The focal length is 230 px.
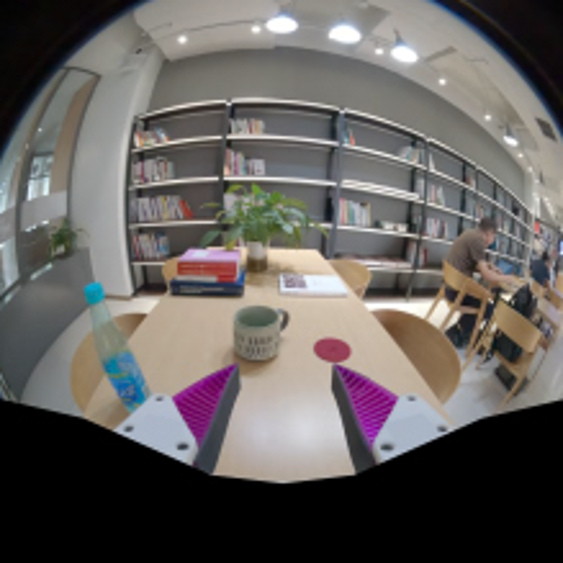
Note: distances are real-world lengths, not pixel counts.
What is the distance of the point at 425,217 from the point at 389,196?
19.41 inches

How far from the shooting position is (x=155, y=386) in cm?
34.3

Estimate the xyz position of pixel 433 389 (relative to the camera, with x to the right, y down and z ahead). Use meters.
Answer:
(0.436, 0.313, 0.477)

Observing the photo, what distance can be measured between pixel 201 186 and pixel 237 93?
115.1cm

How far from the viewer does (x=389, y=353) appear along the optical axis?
1.565 ft

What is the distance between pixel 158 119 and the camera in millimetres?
1708

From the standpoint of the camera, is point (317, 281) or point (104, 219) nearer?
point (317, 281)

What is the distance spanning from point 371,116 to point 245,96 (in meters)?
1.344

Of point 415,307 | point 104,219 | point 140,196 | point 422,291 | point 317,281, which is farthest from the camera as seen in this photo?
point 422,291

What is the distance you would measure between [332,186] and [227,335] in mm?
2070

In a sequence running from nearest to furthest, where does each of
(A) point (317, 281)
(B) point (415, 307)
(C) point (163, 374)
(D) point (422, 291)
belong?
(C) point (163, 374) → (A) point (317, 281) → (B) point (415, 307) → (D) point (422, 291)

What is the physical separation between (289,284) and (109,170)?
2.313 m

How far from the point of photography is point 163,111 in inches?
59.16

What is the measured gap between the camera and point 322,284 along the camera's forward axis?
0.832 meters

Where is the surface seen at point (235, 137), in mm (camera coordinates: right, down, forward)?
(-425, -1307, 1708)

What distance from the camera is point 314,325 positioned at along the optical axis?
0.596 m

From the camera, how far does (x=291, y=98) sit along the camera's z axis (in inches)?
71.13

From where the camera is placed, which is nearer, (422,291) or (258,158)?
(258,158)

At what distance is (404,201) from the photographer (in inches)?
90.32

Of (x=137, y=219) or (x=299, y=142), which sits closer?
(x=299, y=142)

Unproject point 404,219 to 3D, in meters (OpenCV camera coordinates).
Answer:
(1.509, -0.754, 2.382)

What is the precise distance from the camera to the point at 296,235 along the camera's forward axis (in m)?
0.950

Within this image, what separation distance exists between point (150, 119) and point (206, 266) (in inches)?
92.17
